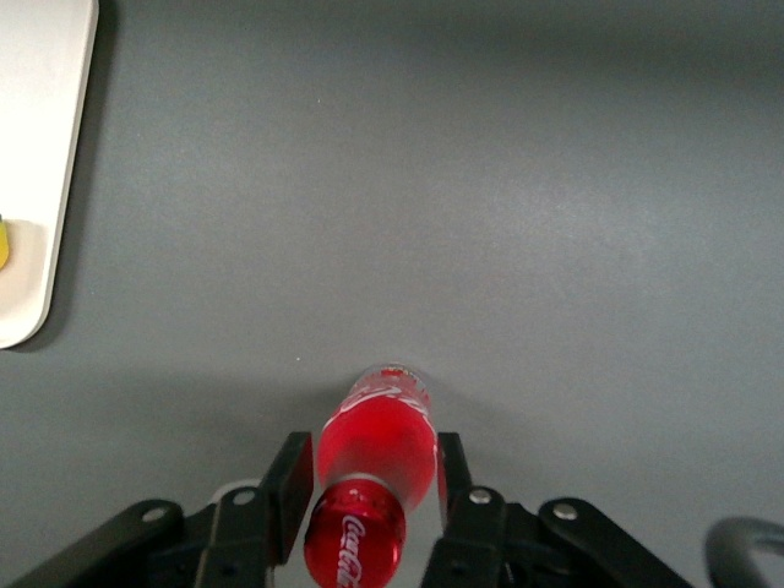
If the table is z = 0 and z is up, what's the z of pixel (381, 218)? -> Pixel (381, 218) is 0mm above the table.
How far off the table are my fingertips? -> The tool tip's height over the table is 156mm.
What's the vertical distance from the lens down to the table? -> The camera is 311mm above the table.
